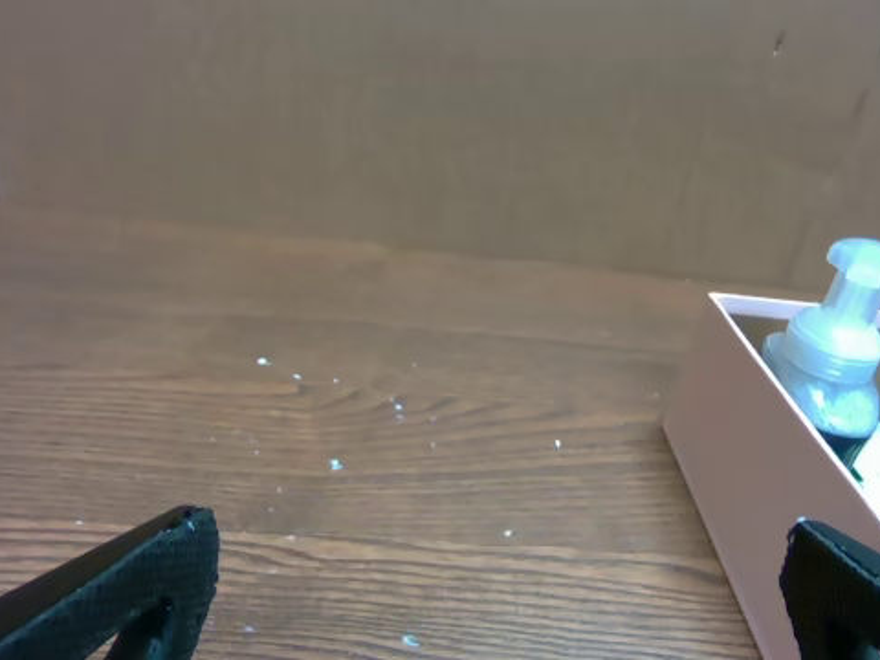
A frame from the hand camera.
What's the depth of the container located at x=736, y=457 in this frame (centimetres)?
around 30.3 cm
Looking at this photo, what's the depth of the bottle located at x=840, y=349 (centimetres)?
around 27.2 cm
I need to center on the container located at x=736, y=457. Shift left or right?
right
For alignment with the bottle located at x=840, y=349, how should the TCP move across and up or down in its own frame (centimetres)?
15.8 cm to the right, 5.4 cm down
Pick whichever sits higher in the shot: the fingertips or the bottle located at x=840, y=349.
the bottle located at x=840, y=349
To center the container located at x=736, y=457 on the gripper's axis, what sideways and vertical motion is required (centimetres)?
12.2 cm to the right, 11.9 cm down
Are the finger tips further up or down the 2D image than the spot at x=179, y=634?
up
